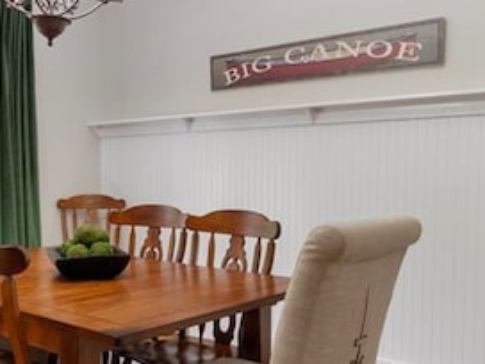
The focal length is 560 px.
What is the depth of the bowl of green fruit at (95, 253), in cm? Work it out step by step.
Opposite edges: (50, 254), (128, 254)
Physical size ≈ 28.2 cm
Size in the image = 128 − 50 = 78 px
Distance from the camera = focal length × physical size ÷ size in the image = 560 × 28.2 ÷ 78 = 202.5 cm
